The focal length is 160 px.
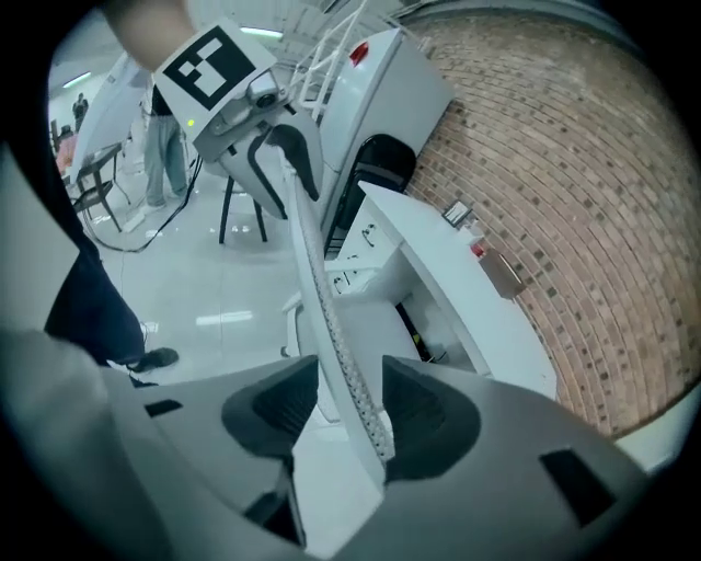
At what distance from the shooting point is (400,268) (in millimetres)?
748

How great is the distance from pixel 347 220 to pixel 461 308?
0.861m

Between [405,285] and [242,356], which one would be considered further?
[405,285]

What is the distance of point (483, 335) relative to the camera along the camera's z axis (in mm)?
339

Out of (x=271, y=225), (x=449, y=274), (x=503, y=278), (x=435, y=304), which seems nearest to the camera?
(x=449, y=274)

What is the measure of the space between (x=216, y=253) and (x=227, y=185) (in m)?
0.465

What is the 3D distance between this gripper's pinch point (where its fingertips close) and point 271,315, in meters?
0.902

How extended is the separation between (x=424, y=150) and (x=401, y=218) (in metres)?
0.791

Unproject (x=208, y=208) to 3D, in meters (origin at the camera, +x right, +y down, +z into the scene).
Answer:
(-1.260, -0.621, 1.156)

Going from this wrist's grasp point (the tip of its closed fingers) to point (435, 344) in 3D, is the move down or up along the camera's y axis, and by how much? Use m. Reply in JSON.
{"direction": "down", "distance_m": 0.366}

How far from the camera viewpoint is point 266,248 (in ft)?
3.804

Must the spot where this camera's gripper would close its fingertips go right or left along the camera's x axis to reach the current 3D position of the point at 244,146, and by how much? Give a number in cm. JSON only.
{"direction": "left", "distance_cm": 9.0}

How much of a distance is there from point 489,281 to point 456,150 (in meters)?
0.801

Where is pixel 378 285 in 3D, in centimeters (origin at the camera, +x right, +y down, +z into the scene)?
(14.5, 3.8, 80.1)

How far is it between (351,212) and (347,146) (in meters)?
0.388

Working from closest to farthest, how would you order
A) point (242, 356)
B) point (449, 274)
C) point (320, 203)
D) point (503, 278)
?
point (449, 274), point (503, 278), point (242, 356), point (320, 203)

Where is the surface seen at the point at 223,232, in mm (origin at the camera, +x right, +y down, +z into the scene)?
(-874, -315, 975)

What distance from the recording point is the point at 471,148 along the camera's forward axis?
66.4 cm

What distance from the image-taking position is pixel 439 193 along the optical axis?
903 mm

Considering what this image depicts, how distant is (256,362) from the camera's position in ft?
2.277

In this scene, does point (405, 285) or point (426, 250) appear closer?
point (426, 250)

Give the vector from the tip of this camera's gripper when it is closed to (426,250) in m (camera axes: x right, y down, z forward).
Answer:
(0.254, -0.140, 0.387)

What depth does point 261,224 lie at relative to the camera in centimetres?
107.5

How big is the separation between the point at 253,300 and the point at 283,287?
0.204m

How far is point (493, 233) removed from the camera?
67.6cm

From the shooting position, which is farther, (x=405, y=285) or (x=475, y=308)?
(x=405, y=285)

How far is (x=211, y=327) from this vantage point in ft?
2.282
